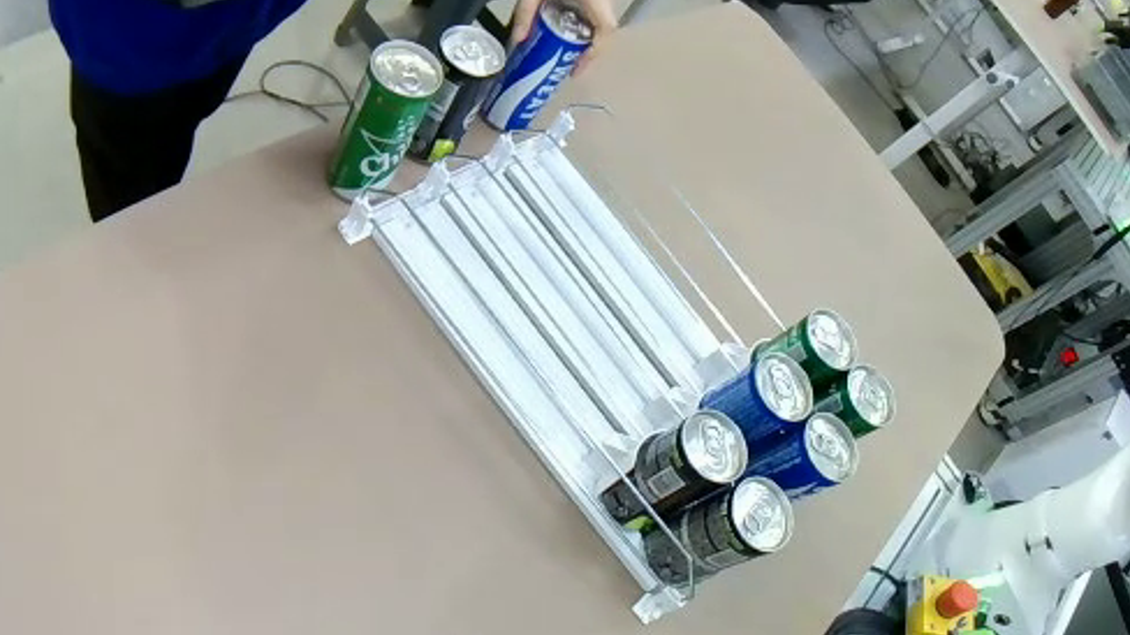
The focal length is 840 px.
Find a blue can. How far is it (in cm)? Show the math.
Location: (769, 399)
Edges: (742, 374), (786, 434)
Apparent size = √((786 - 742)² + (434 - 374)²) = 74 px
Actual size ≈ 5.1 cm
Depth = focal length × actual size / apparent size = 840 × 5.1 / 74 = 57.9 cm
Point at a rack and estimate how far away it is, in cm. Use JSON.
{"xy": [584, 337], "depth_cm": 67.7}
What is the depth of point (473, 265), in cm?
64.1
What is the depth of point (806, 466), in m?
0.58
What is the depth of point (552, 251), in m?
0.69
